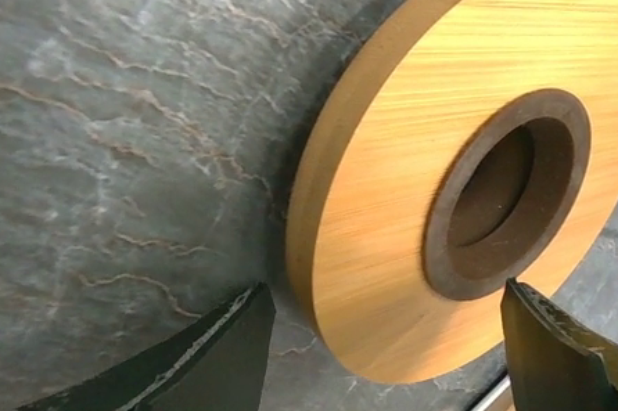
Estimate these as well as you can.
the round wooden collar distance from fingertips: 4.4 cm.
